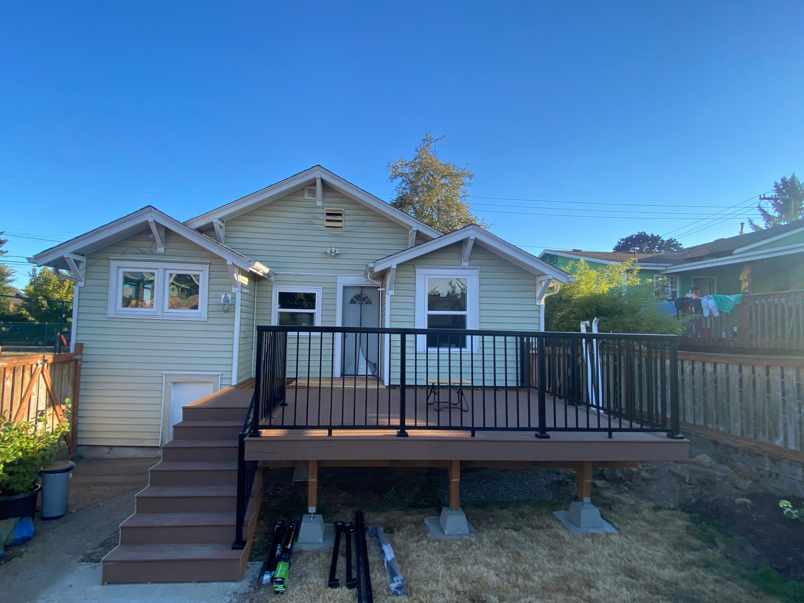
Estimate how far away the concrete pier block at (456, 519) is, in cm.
419.9
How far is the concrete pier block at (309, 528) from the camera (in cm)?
397.9
